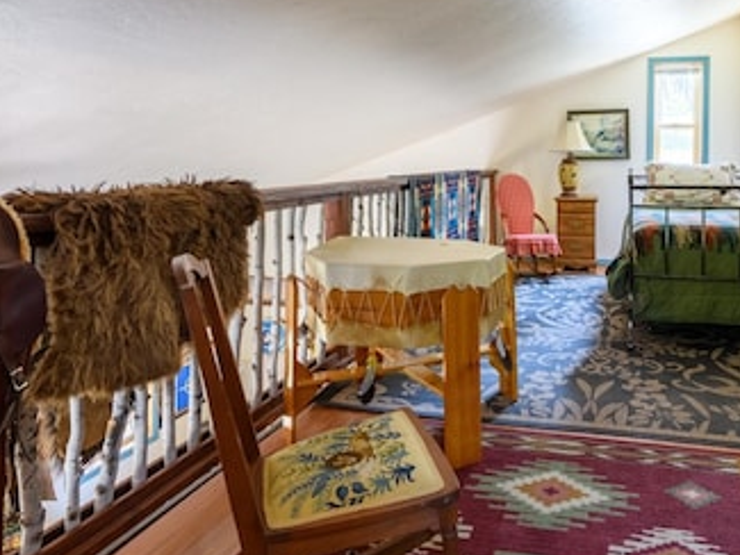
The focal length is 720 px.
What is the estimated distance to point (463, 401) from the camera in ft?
8.28

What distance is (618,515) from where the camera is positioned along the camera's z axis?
85.5 inches

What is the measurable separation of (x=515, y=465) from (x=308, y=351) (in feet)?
4.22

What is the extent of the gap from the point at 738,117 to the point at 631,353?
13.6 ft

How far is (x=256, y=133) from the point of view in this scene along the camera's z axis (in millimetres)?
3812

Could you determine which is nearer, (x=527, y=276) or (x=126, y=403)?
(x=126, y=403)

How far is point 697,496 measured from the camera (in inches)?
89.6

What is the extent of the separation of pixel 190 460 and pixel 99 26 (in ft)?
4.58

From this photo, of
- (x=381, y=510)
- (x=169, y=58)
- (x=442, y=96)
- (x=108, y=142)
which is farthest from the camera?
(x=442, y=96)

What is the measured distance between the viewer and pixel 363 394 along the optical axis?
327cm

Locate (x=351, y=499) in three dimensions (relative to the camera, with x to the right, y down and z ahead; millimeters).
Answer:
(-36, 448, 1487)

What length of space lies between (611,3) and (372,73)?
1.78 m

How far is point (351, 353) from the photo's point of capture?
12.4 feet

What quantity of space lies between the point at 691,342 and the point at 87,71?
349 centimetres

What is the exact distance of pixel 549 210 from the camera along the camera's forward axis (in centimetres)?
755

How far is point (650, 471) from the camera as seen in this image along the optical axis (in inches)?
97.2

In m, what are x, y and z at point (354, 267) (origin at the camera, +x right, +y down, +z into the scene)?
(-0.05, -0.04, 2.40)

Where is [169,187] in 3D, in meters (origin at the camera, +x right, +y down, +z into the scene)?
(-0.52, -0.24, 1.86)

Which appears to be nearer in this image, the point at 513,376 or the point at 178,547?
the point at 178,547

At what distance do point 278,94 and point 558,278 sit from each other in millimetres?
3877

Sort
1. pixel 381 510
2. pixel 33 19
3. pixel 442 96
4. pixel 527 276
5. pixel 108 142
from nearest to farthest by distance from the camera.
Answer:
pixel 381 510, pixel 33 19, pixel 108 142, pixel 442 96, pixel 527 276

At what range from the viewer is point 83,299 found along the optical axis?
1.59 metres

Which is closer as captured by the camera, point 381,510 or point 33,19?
point 381,510
